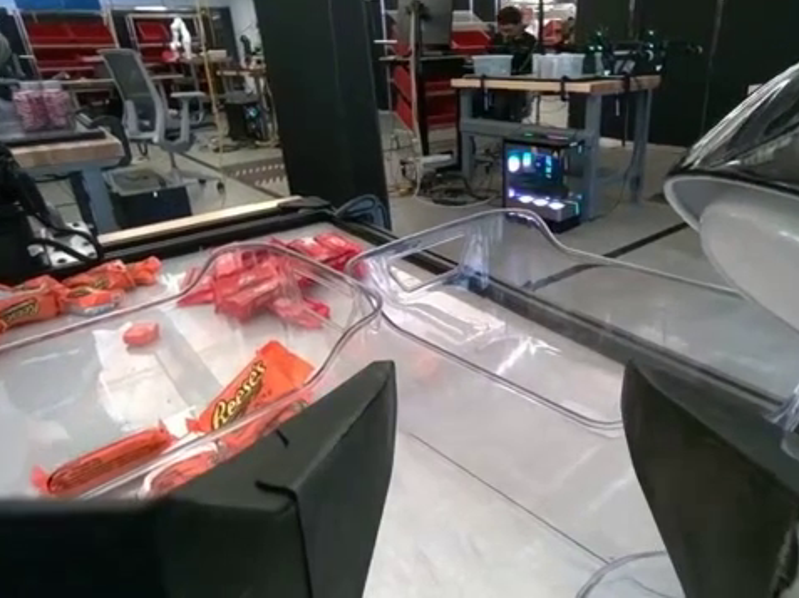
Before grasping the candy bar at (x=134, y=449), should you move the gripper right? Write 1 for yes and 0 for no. 0
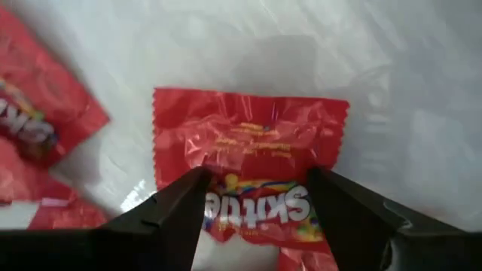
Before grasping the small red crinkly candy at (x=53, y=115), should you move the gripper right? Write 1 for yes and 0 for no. 0
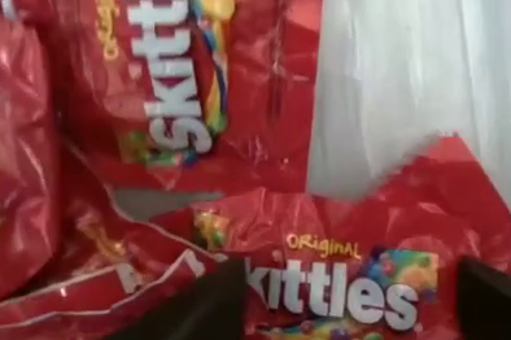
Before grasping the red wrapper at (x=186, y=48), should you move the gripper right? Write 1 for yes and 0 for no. 0
